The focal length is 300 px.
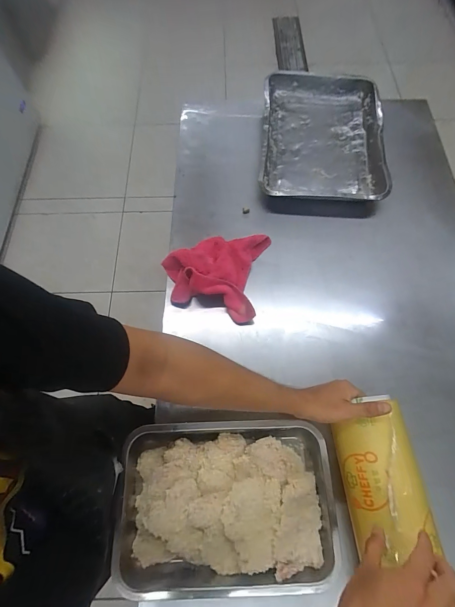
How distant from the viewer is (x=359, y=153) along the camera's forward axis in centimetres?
74.6

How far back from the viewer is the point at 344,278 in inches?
24.83

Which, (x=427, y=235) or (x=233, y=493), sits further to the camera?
(x=427, y=235)

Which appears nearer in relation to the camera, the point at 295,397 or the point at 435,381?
the point at 295,397

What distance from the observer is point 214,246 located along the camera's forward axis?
61.0 centimetres

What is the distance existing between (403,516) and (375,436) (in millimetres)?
94

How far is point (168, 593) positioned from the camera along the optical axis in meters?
0.40

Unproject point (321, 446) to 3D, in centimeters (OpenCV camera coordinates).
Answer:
(14.3, 21.9, 46.4)

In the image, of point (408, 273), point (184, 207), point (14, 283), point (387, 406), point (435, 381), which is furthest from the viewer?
point (184, 207)

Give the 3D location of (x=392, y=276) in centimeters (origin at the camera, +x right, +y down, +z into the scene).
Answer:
(34.1, -5.5, 62.7)

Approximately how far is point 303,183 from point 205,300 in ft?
1.25

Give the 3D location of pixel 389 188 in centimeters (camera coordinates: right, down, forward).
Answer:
(34.7, -24.7, 64.9)

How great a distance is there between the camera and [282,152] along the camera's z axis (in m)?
0.76

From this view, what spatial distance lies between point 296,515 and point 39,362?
39.6cm

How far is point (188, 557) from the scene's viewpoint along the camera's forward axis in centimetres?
41.7

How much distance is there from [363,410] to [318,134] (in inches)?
27.34

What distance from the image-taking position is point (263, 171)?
68.9 centimetres

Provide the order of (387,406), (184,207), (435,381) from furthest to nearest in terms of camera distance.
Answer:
(184,207), (435,381), (387,406)

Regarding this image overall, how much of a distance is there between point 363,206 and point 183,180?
426 millimetres

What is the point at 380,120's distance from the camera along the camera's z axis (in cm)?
72.5

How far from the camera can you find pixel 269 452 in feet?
1.53

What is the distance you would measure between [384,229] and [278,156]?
0.32 meters

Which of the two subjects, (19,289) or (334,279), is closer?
(19,289)
